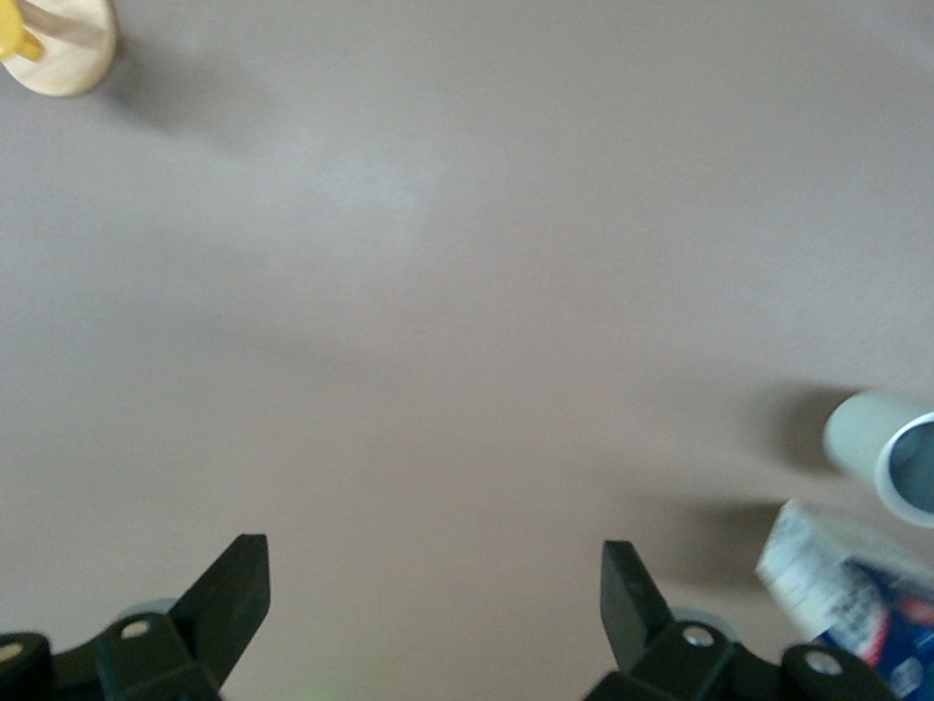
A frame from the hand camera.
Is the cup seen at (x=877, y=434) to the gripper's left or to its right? Right.
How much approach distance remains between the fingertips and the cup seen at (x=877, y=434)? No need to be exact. 26 cm.
